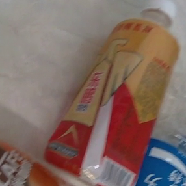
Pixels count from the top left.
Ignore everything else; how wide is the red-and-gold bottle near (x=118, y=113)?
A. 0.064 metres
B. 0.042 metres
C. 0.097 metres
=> A. 0.064 metres
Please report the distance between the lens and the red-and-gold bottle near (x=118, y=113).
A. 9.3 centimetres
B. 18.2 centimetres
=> B. 18.2 centimetres
